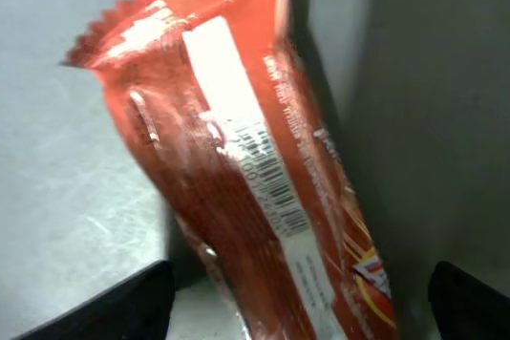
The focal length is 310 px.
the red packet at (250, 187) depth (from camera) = 78 mm
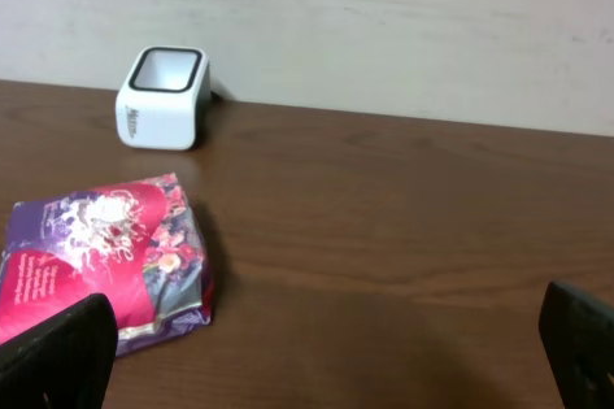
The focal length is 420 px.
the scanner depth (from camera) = 461 mm
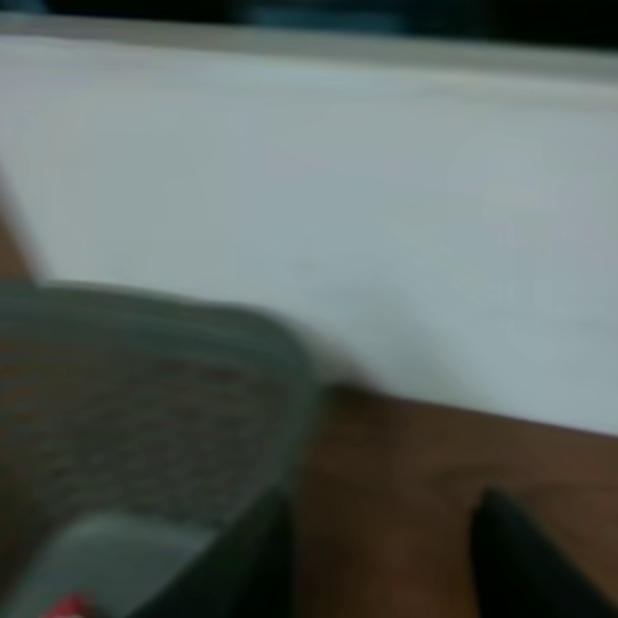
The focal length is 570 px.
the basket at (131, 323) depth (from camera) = 366 mm
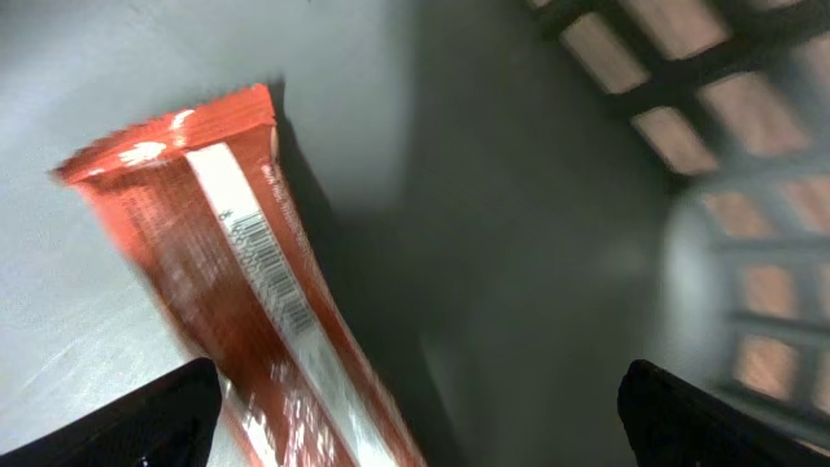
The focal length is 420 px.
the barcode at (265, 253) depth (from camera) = 115 mm
